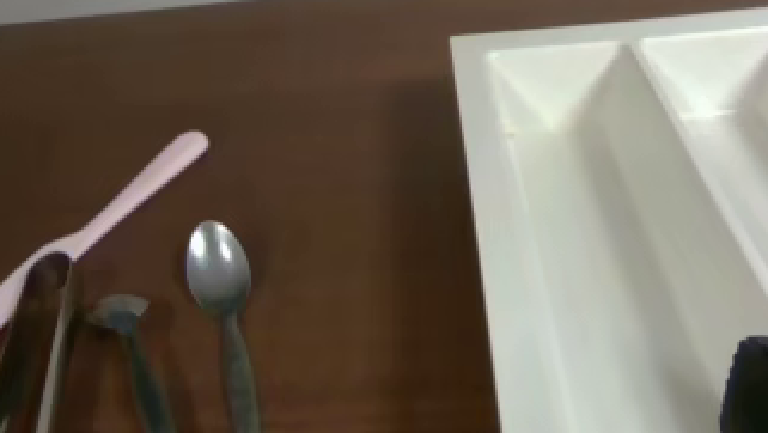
Query: If air were blown at the white tray at x=740, y=166 from the outside inward toward the photo's middle, which way would the white tray at x=740, y=166 be pushed, left or right?
Result: Left.
Query: If x were measured leftward from the right edge, which of the white tray at x=740, y=166 and the image centre would have the higher x, the object or the centre?
Result: The centre.
